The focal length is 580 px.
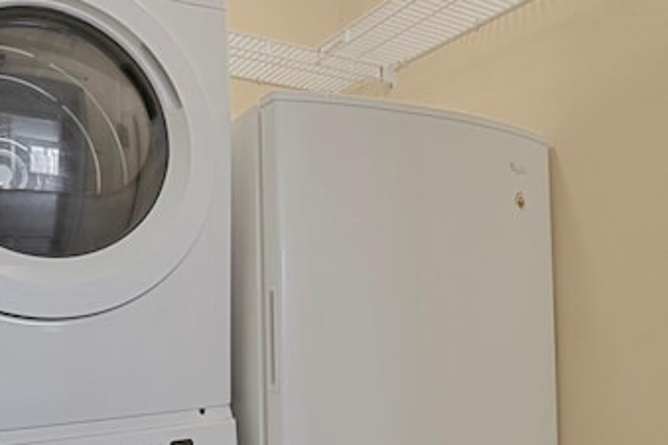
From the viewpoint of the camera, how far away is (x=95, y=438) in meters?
0.81

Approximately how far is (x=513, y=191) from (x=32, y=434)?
3.35 ft

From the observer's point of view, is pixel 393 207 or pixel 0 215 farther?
pixel 393 207

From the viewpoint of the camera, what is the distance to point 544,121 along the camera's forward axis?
143 cm

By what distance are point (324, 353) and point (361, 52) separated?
1126 mm

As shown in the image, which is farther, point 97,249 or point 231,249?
point 231,249

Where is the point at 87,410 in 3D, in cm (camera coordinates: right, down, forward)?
(-38, 29, 82)

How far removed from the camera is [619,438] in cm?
121

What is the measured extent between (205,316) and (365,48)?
3.67ft

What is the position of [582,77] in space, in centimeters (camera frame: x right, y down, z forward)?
(52, -30, 136)

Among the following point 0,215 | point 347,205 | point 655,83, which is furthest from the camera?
point 655,83

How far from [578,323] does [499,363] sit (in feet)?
0.77

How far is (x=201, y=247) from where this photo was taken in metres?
0.95

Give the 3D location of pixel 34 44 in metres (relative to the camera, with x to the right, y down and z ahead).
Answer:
(-0.48, -0.28, 0.91)

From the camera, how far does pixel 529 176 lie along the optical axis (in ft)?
4.32

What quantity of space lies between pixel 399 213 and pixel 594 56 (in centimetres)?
59

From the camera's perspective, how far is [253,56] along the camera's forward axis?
1.73 m

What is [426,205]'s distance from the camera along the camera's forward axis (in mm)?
1127

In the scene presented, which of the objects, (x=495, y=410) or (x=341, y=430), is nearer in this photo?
(x=341, y=430)

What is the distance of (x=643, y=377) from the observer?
3.91ft

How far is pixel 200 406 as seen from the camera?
93 centimetres

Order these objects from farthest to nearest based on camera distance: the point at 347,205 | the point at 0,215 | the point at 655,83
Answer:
the point at 655,83
the point at 347,205
the point at 0,215

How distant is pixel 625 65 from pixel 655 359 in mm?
584
